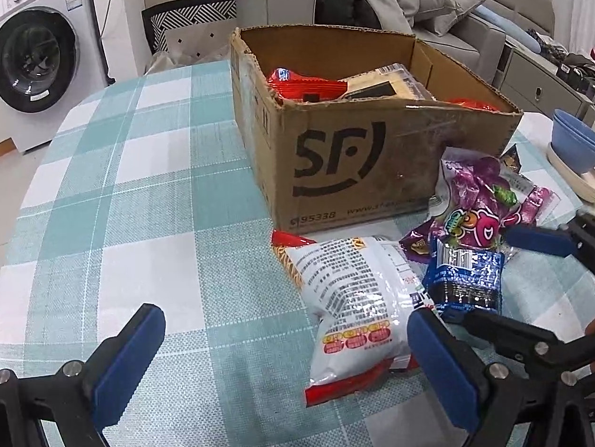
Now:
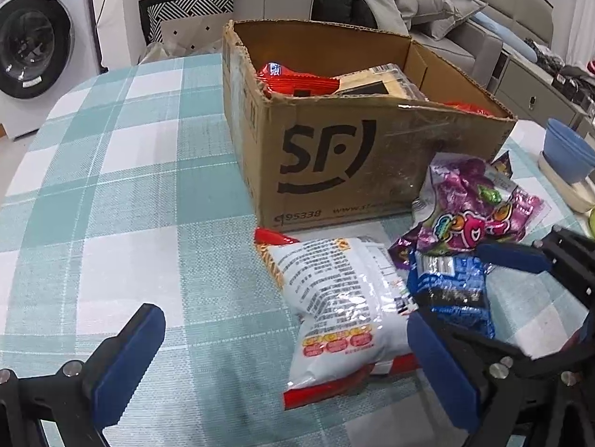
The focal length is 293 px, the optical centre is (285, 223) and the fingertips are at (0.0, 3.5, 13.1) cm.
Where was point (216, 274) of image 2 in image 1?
[235, 278]
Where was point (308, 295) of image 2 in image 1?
[327, 294]
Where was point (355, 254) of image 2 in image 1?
[371, 252]
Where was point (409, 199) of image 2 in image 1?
[421, 197]
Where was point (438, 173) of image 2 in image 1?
[450, 167]
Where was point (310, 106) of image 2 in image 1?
[321, 111]
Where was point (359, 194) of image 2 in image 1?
[372, 194]
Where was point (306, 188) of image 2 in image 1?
[320, 191]
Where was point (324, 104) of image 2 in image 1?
[334, 109]
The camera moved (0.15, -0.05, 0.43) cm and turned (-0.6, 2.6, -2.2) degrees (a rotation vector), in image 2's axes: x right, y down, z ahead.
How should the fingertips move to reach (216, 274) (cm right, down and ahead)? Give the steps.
Match in image 1: (235, 278)
Lens distortion: small
With the camera's turn undone = (235, 278) rotated by (0.6, -2.6, 2.2) degrees = (219, 273)
Parallax in x = 219 − 216 = 3 px, too small to triangulate
Depth by eye ≈ 18.4 cm
Right of the camera ≈ -4.5 cm
Down from the camera ≈ 3.3 cm
Offset = (right, down, depth) − fingertips = (-4.5, 3.3, 18.4) − (0.0, 3.5, 13.1) = (-4.5, -0.2, 5.3) cm
Between the fingers? no
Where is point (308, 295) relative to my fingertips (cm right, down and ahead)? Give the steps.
Match in image 1: (327, 294)
Lens distortion: small
With the camera's turn undone = (327, 294) rotated by (0.6, -2.6, 2.2) degrees = (311, 292)
Parallax in x = 311 − 308 = 3 px, too small to triangulate
Depth by eye ≈ 13.8 cm
Right of the camera = (x − centre x) × depth ÷ focal length = (308 − 285) × 13.8 ÷ 293 = 1.1 cm
Down from the camera = (y − centre y) × depth ÷ focal length = (295 − 223) × 13.8 ÷ 293 = 3.4 cm
Offset = (right, down, depth) − fingertips = (1.1, 3.4, 13.8) − (0.0, 3.5, 13.1) = (1.1, -0.1, 0.7) cm
Between the fingers? maybe
